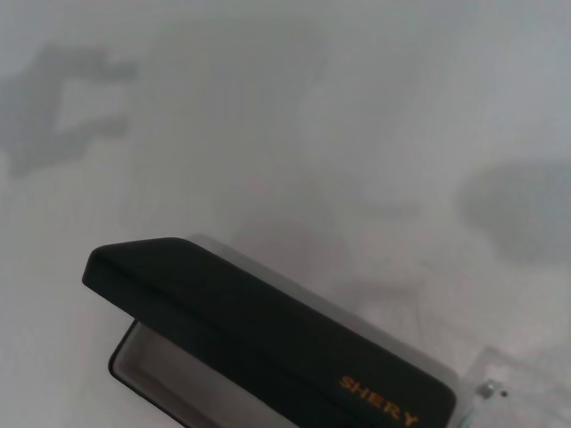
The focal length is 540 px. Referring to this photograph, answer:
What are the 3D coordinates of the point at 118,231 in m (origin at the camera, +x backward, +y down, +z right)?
(-0.337, 0.010, -0.108)

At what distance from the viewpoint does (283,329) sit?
0.23m

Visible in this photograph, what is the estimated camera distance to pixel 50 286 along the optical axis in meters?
0.34

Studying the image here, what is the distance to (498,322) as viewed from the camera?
26.5cm

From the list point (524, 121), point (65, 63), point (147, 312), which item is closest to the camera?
point (147, 312)

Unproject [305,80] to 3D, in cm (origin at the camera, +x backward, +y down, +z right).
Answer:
(-34.2, -8.5, 0.9)

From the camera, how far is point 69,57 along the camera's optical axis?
0.40m

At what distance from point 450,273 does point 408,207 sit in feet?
0.14

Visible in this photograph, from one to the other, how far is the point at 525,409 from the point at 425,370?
47mm

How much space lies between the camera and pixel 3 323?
338 millimetres

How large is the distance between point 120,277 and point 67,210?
0.14 m

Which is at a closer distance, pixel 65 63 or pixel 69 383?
pixel 69 383

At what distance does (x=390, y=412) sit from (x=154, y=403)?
0.458 feet

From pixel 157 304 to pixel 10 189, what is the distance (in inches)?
8.13

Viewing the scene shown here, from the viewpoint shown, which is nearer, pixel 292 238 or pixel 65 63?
pixel 292 238

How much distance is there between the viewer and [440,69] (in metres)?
0.32

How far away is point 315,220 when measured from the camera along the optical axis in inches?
12.01

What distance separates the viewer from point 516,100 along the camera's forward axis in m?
0.30

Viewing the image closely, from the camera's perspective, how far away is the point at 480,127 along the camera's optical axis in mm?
302

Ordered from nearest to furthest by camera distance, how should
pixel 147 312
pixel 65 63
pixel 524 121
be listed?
pixel 147 312, pixel 524 121, pixel 65 63

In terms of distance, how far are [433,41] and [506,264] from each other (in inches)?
5.66

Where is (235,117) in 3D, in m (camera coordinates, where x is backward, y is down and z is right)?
(-0.344, -0.063, -0.036)

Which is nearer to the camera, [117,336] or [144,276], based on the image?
[144,276]
